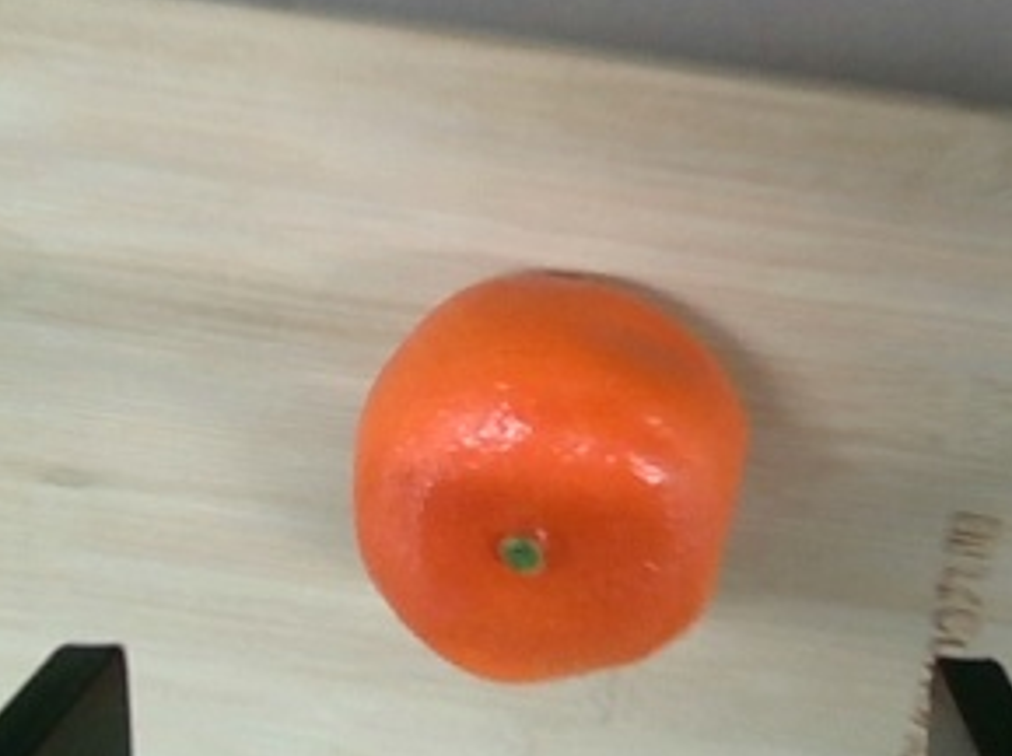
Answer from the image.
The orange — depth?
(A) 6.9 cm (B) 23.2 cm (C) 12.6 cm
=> B
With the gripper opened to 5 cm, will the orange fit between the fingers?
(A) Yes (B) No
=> B
